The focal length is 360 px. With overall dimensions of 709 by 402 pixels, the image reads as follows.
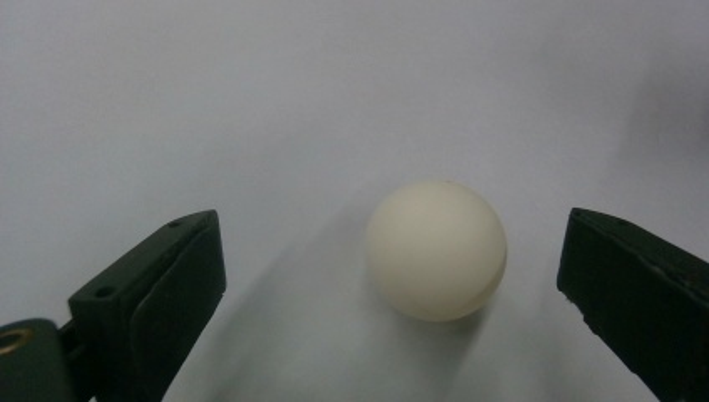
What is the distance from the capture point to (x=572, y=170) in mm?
160

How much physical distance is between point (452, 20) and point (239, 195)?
175mm

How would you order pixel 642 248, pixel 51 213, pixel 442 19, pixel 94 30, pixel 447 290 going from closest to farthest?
pixel 642 248 → pixel 447 290 → pixel 51 213 → pixel 94 30 → pixel 442 19

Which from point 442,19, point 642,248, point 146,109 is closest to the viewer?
point 642,248

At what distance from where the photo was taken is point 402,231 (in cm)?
9.3

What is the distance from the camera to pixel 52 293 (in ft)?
0.356

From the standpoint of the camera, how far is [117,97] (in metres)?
0.159

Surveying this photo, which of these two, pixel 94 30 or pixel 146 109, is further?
pixel 94 30

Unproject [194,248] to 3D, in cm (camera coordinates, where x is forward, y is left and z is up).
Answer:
(7.5, 3.3, -1.0)

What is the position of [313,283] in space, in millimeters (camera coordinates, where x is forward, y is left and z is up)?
(119, 13, -27)

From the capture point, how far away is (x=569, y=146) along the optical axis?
0.169 meters

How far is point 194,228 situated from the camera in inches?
3.02

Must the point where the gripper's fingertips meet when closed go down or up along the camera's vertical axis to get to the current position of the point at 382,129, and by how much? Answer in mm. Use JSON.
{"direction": "up", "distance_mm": 40}

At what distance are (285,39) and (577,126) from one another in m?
0.157

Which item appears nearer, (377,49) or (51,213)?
(51,213)

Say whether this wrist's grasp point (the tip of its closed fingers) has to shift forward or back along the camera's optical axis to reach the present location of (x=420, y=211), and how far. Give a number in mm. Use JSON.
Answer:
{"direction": "back", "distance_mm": 21}

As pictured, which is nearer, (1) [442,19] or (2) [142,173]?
(2) [142,173]

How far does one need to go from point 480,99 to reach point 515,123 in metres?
0.021

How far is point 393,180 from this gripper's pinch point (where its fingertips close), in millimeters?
38

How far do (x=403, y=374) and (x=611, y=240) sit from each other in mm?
66

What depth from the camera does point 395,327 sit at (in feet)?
0.371

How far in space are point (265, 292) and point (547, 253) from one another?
10.2 centimetres

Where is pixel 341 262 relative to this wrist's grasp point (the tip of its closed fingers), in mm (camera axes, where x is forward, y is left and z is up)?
(11, 14, -13)

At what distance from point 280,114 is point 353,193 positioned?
0.174ft

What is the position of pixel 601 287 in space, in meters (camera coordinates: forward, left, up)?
(0.071, -0.049, -0.017)

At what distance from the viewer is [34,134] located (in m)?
0.143

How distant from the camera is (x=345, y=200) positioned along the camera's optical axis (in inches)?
5.48
